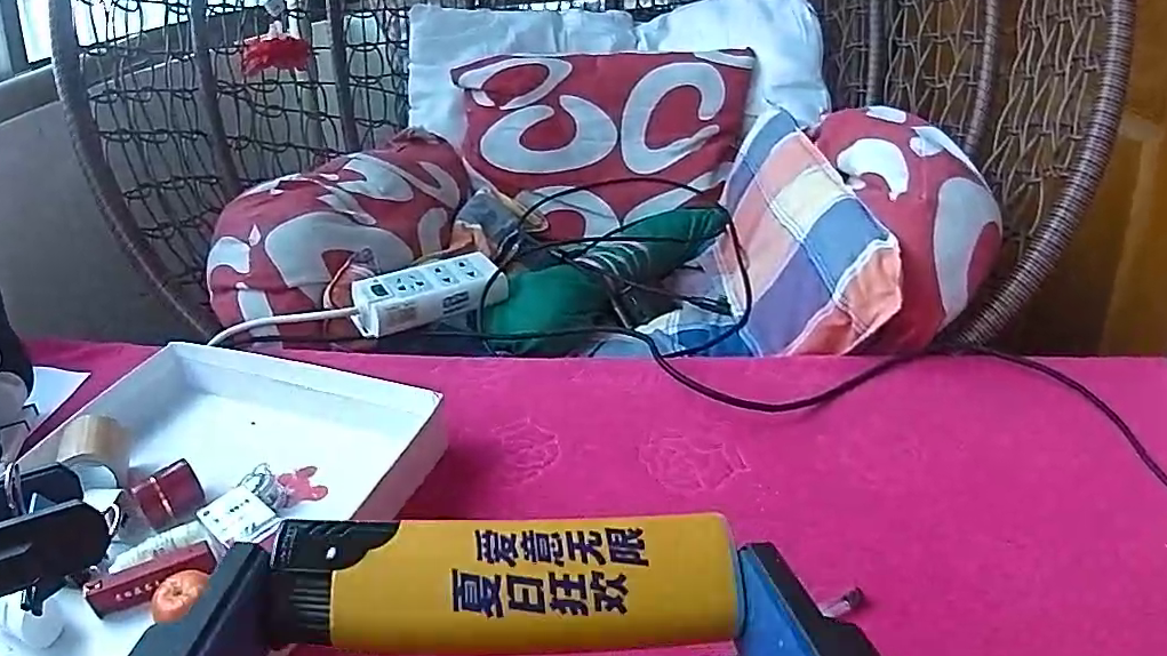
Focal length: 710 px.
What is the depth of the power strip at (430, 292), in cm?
59.5
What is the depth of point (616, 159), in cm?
81.1
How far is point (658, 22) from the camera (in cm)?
89.6
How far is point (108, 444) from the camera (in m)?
0.40
